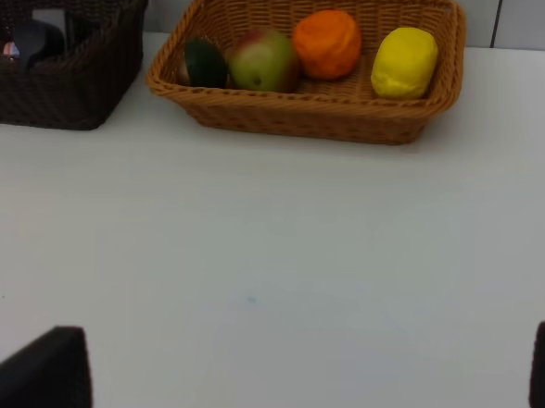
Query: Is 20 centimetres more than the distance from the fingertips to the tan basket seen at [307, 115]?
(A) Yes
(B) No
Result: B
